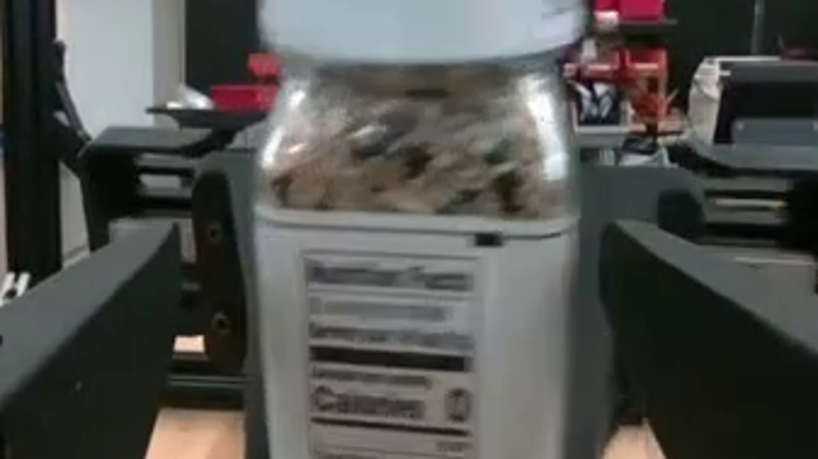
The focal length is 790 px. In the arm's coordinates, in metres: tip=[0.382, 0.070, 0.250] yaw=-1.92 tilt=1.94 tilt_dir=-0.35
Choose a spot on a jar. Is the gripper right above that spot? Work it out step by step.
Jar: pixel (421, 246)
Where the gripper would land: (389, 395)
Gap right in the image ≈ 0.004 m
Gap up in the image ≈ -0.009 m (measured in the arm's xy plane; from this camera angle, the point appears above the landing spot)
Image right, in the arm's axes = (cos(yaw), sin(yaw)) = (cos(-1.92), sin(-1.92)) = (-0.342, -0.940)
Image up, in the arm's axes = (-sin(yaw), cos(yaw)) = (0.940, -0.342)
Move = gap right × image right + gap up × image up = 0.004 × (-0.342, -0.940) + (-0.009) × (0.940, -0.342) = (-0.010, -0.001) m
Goal = tip + move = (0.382, 0.070) + (-0.010, -0.001) = (0.372, 0.069) m
Distance to move = √((-0.010)² + (-0.001)²) = 0.010 m
Lined up (within 0.02 m)? 0.010 < 0.02, so yes
